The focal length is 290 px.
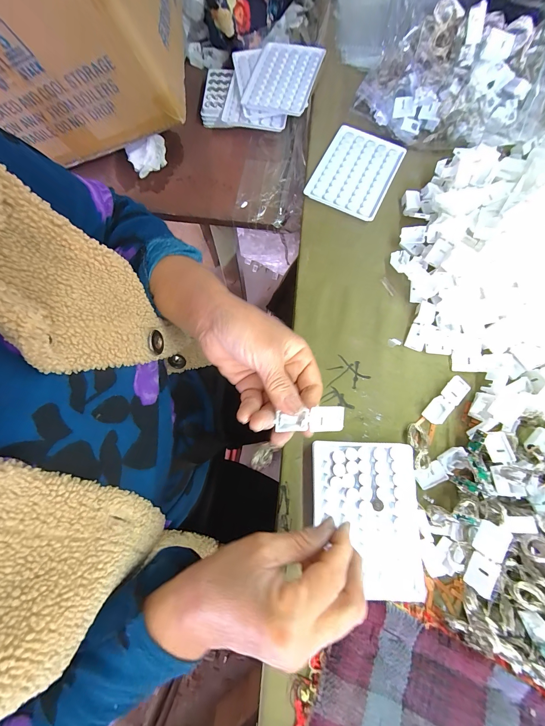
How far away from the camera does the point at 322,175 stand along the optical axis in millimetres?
369

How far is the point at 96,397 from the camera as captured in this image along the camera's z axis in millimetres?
236

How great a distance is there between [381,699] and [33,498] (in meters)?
0.303

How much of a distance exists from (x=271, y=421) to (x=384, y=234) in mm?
270

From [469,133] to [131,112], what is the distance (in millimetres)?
412

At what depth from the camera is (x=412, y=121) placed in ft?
1.172

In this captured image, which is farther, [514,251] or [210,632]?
[514,251]

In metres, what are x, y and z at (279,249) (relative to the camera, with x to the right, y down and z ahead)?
(0.025, -0.417, 1.050)

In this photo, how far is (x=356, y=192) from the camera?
0.363 meters

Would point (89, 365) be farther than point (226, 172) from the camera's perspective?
No

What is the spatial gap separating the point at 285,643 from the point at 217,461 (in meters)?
0.415

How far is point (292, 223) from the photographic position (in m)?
0.414

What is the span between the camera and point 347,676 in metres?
0.231

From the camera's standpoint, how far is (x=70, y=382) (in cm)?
21.8

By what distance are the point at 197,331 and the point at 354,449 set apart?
0.605 feet

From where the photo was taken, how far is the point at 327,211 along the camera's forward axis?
363mm

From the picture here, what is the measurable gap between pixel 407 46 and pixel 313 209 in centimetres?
18.5

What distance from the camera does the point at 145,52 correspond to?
293 millimetres

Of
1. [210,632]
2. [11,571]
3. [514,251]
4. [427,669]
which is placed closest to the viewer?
[11,571]

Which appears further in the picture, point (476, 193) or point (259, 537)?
point (476, 193)

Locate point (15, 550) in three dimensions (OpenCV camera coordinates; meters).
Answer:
(-0.147, 0.107, 0.164)

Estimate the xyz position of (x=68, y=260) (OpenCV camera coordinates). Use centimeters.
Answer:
(-15.2, -7.7, 21.4)

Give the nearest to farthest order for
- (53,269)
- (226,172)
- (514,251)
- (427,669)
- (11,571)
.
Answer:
1. (11,571)
2. (53,269)
3. (427,669)
4. (514,251)
5. (226,172)
